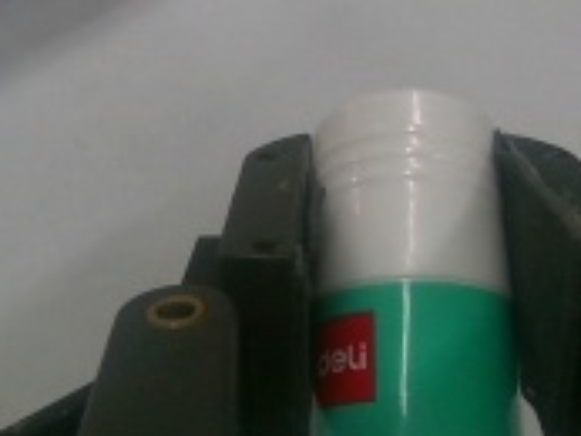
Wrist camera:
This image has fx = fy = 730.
Query: What is the distance between the camera and the point at (209, 68)? (Unit: mm) Digits only.
Result: 172
Query: If you measured from the camera, would the point at (136, 102) or the point at (357, 407) be closer?
Result: point at (357, 407)
Query: What's the camera depth reading for the point at (58, 192)? (Unit: mm) Digits only.
Result: 152
Query: Camera distance of the point at (344, 300)? (Unit: mm) Digits only.
Result: 88
Query: Please tell me the depth of the point at (21, 239) as seen from the camera. (Unit: mm) Digits only.
Result: 145
